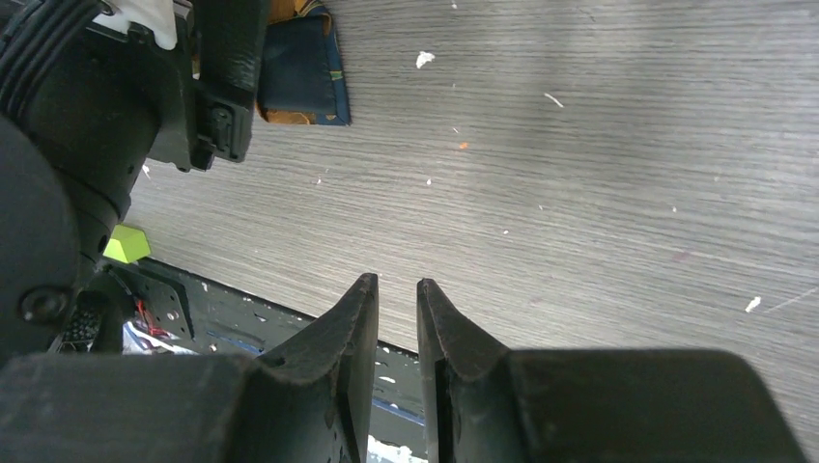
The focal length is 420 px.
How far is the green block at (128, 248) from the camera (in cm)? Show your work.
True size ~ 3.4 cm
Edge pixels: (123, 263), (135, 229)
Apparent size = sqrt((135 - 123)**2 + (263 - 229)**2) = 36 px
Depth = focal length * true size / apparent size = 420 * 3.4 / 36 = 39.7 cm
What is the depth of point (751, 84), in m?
0.150
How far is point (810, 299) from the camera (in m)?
0.169
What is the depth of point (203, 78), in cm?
16.3
